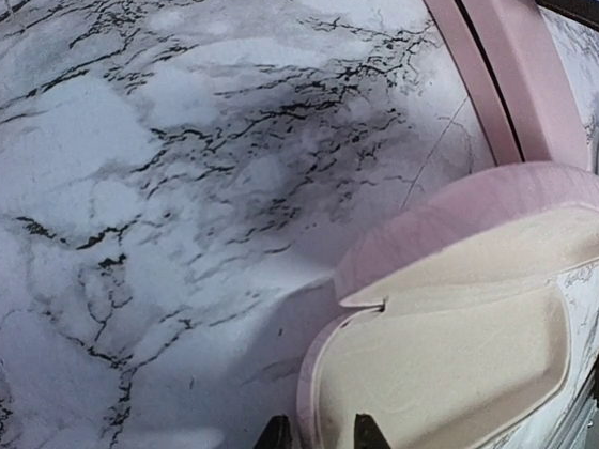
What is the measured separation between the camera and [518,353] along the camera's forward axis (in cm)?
14.4

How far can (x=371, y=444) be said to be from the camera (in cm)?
7.2

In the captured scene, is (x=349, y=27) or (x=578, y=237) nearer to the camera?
(x=578, y=237)

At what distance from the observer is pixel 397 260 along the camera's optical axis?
0.238 ft

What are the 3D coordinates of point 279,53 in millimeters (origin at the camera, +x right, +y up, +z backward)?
(-6, 52, -102)

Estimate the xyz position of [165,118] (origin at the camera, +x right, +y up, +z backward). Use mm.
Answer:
(-34, 27, -86)

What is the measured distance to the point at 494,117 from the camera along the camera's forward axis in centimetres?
14.2

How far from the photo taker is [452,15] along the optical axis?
5.17 inches

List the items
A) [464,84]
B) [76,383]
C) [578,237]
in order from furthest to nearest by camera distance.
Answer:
[464,84] → [578,237] → [76,383]

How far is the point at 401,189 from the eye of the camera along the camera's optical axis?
12.2 cm

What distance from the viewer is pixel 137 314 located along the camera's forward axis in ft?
0.263

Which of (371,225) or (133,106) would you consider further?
(371,225)

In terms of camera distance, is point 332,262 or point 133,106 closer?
point 133,106

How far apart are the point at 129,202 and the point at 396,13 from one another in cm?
12.3

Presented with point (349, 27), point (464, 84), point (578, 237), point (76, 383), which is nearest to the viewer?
point (76, 383)

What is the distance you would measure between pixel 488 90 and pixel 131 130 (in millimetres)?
142

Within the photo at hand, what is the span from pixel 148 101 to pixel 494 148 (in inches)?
5.71

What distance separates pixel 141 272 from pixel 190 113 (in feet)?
0.137

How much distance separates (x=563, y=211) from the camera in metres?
0.067

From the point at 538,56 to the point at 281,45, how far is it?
0.392 ft

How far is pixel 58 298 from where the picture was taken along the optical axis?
7.1cm

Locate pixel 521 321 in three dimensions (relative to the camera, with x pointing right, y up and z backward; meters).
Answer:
(0.106, -0.046, -0.146)

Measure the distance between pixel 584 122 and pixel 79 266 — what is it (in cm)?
35.4
